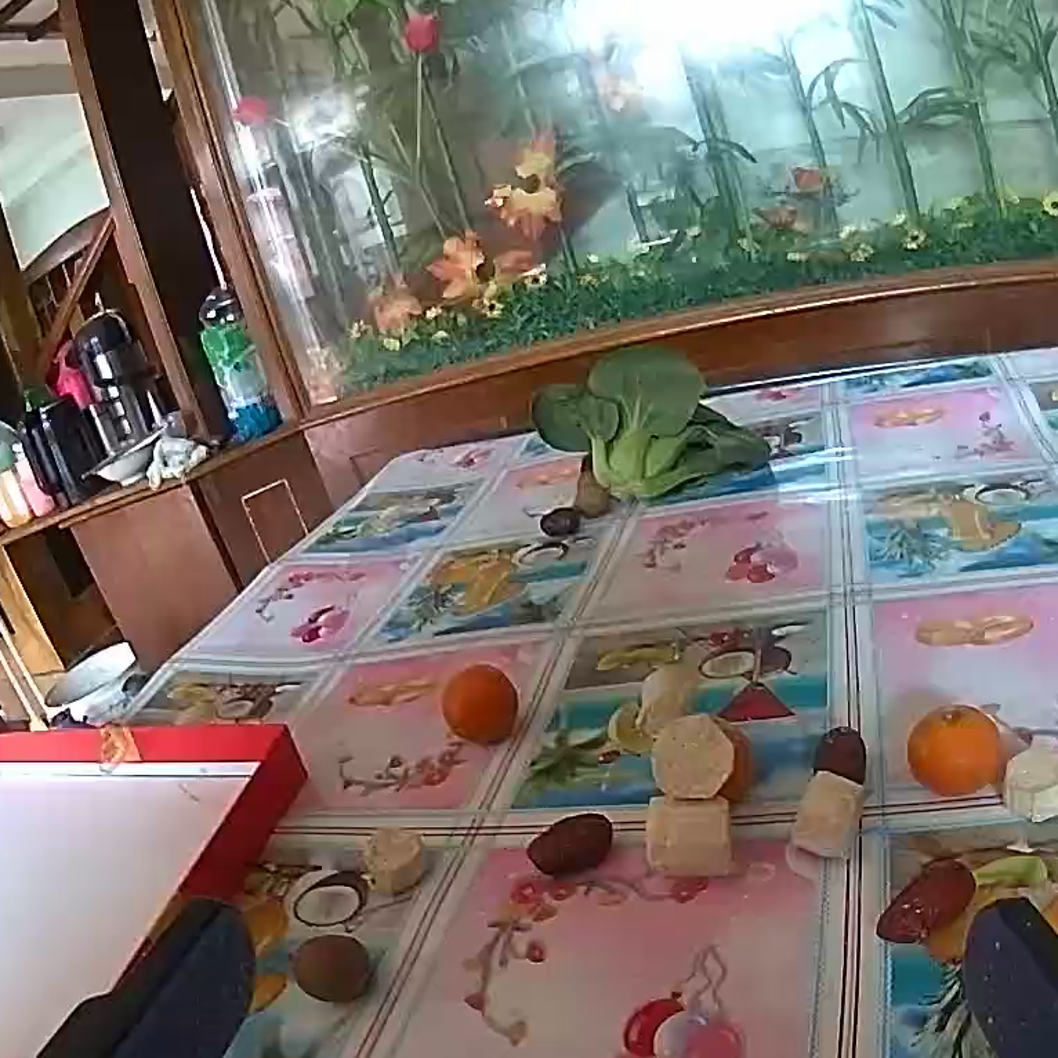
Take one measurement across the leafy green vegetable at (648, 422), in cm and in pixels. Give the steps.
Physical size ≈ 10.4 cm
Endpoints: (626, 350), (669, 491)
Size in the image = √((669 − 626)² + (491 − 350)²) = 147 px
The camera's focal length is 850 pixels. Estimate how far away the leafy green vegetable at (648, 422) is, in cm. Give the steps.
Depth = focal length × physical size ÷ size in the image = 850 × 10.4 ÷ 147 = 60.1 cm
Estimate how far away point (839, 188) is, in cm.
126.0
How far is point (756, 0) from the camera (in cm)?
110.1
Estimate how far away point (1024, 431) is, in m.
0.537
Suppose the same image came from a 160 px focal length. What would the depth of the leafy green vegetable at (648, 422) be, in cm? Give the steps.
Depth = focal length × physical size ÷ size in the image = 160 × 10.4 ÷ 147 = 11.3 cm
